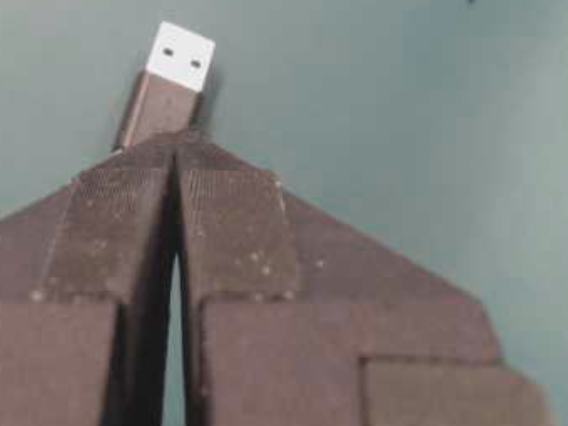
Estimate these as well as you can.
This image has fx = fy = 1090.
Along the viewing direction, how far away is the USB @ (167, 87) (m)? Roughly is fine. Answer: Approximately 0.17 m
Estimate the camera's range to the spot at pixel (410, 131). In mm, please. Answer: Approximately 206 mm
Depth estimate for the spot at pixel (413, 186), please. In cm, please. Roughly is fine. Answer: Approximately 20 cm
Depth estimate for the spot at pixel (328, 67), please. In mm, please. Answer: Approximately 205 mm
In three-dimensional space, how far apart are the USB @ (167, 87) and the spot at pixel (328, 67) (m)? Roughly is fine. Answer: Approximately 0.04 m
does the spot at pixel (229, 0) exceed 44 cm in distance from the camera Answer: No
